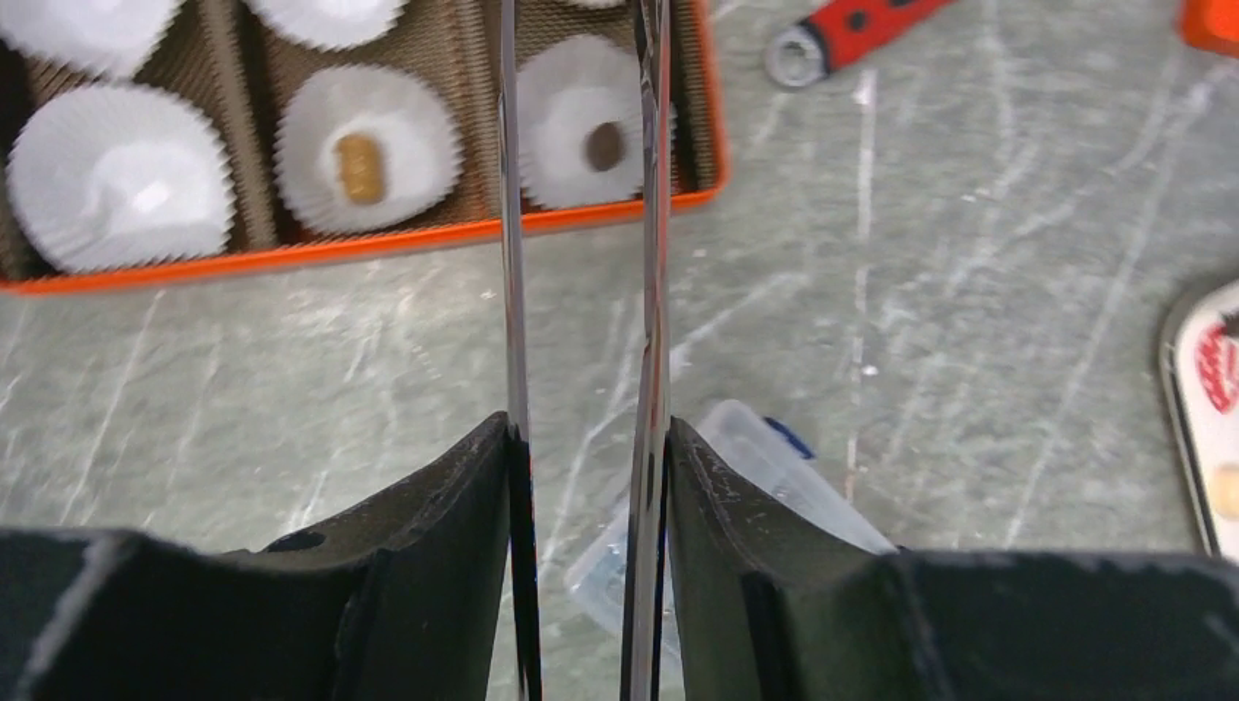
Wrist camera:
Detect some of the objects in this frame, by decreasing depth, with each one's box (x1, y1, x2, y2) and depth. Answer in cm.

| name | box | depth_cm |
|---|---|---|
| red tool | [766, 0, 953, 89] | 34.2 |
| brown candy | [584, 123, 625, 172] | 32.7 |
| clear plastic container | [565, 400, 894, 670] | 32.7 |
| white paper cup liner | [517, 35, 643, 209] | 32.4 |
| white paper cup liner | [276, 66, 462, 234] | 31.6 |
| brown candy | [335, 133, 386, 204] | 30.6 |
| white paper cup liner | [7, 83, 234, 273] | 29.5 |

